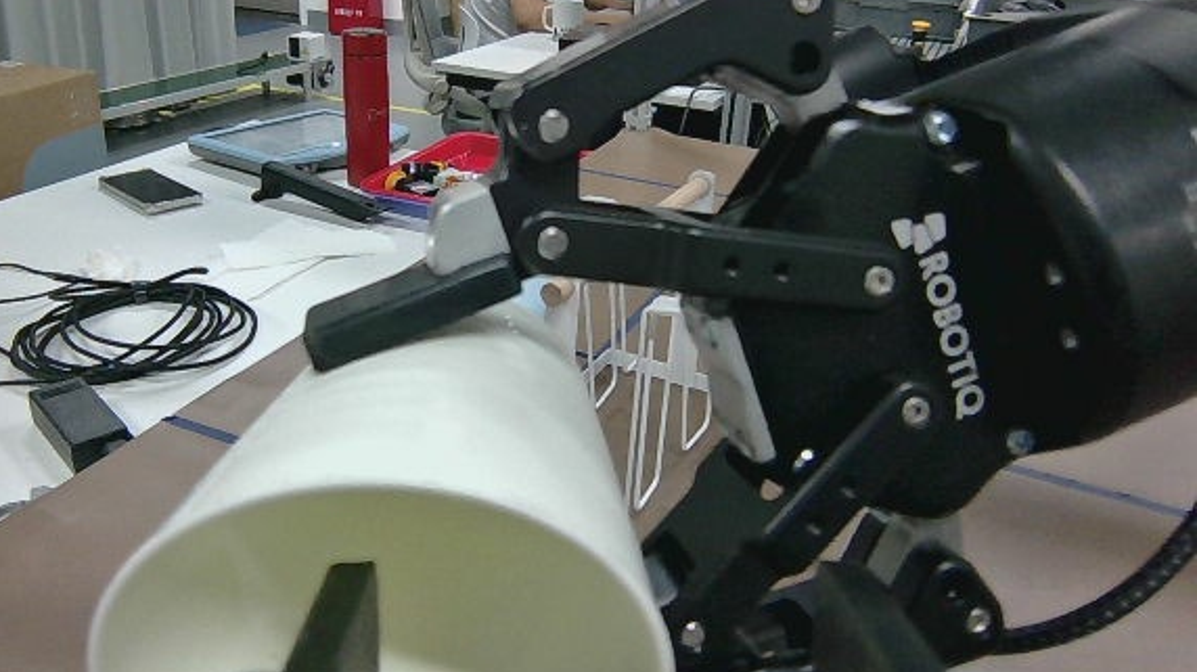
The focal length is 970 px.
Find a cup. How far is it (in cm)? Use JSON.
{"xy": [446, 459], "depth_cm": 14.0}
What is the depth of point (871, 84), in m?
0.181
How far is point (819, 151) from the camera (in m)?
0.171
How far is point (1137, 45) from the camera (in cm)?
17.2
